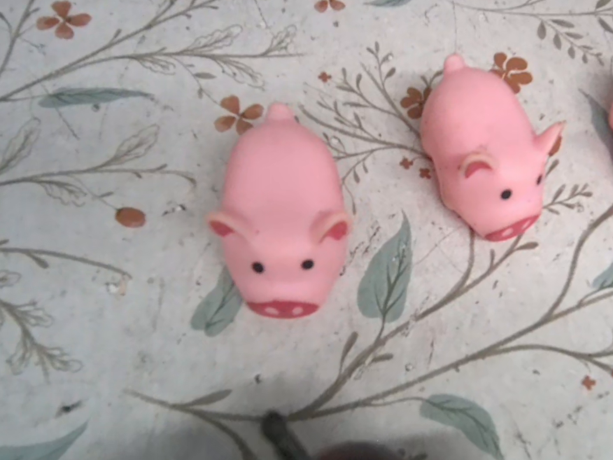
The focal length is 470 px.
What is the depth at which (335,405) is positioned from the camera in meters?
0.122

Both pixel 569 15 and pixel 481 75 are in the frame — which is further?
pixel 569 15

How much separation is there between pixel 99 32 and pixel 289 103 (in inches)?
2.46

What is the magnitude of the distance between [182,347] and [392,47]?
4.44 inches

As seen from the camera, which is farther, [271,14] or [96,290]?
[271,14]

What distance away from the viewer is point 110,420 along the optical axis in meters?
0.125

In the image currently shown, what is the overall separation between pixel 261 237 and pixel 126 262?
4.6 centimetres

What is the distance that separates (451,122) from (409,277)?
0.042m

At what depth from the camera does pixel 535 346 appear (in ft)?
0.406

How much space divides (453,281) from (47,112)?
0.127 meters

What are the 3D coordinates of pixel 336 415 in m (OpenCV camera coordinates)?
(0.008, 0.045, 0.121)

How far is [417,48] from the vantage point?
16.6 cm

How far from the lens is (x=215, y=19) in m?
0.173

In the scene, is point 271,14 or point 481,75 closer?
point 481,75

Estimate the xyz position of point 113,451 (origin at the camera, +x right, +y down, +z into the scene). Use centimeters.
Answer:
(-4.5, 5.0, 12.2)

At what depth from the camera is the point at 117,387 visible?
0.421 ft

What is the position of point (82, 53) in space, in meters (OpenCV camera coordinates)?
(-0.066, -0.050, 0.169)

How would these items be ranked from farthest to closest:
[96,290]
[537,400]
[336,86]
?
[336,86] → [96,290] → [537,400]

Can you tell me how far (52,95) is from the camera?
0.534ft

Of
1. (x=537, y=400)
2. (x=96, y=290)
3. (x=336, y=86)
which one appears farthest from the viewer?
(x=336, y=86)

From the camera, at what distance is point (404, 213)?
142mm

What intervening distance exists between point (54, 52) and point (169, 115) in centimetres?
4.0

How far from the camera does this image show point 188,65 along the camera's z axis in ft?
0.544
